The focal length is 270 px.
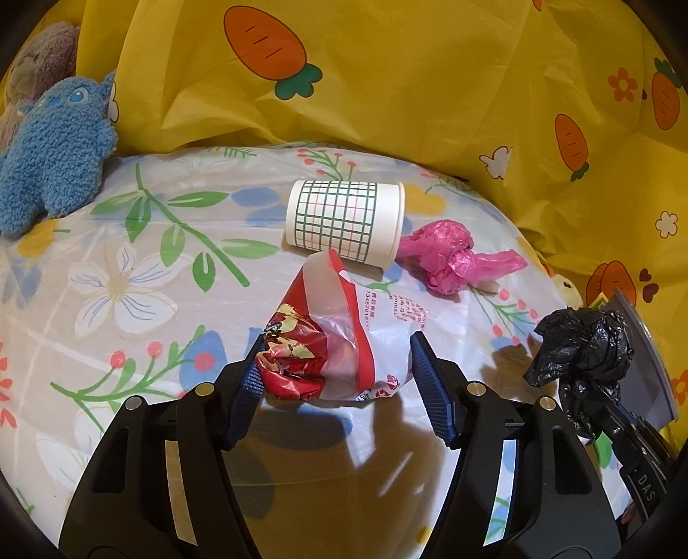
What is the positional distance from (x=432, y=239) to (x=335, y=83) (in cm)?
25.0

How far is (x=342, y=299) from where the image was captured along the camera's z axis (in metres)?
0.11

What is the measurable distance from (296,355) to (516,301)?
0.761 ft

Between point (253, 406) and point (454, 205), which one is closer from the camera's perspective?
point (253, 406)

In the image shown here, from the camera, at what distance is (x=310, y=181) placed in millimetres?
181

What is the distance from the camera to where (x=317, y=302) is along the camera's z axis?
10.9 cm

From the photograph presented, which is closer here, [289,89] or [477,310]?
[477,310]

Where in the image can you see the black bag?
(585, 344)

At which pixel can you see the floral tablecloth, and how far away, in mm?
[128,280], 139 mm

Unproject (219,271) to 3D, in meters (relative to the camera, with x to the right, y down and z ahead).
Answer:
(-0.084, -0.002, 0.168)

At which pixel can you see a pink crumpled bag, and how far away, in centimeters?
[447,257], 18.5 centimeters

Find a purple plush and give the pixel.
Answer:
(38, 56)

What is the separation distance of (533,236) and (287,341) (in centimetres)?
57.9

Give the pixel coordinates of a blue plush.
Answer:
(56, 158)

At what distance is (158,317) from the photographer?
5.15 inches

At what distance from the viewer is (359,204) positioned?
16.7 cm

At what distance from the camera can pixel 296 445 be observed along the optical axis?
0.11 metres

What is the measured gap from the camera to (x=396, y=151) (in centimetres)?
33.1

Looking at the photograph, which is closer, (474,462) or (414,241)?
(474,462)

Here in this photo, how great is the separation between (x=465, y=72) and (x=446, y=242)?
218 millimetres

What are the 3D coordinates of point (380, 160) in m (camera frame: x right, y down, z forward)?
(0.054, -0.152, 0.325)

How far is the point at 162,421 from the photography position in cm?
6.1

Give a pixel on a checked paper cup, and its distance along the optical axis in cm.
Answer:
(344,219), 16.8 cm
